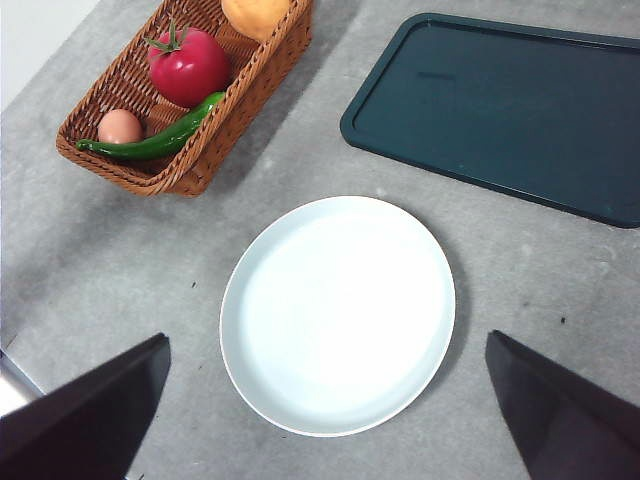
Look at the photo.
1. I'm trying to figure out if the plate or the green chili pepper is closer to the camera. Which? Format: JSON
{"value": "plate"}
2. Now find how far the red tomato at pixel column 188, row 65 is from the green chili pepper at pixel column 155, row 140. Report lengths in centimeters. Format: JSON
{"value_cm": 8.3}
3. What distance separates the brown egg from the camera (centimeters)? Format: JSON
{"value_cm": 48.0}
4. Which sits in front relative to the camera, the dark green tray or the red tomato? Format: JSON
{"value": "dark green tray"}
5. Check whether the width of the plate is under 40 centimetres. Format: JSON
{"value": true}
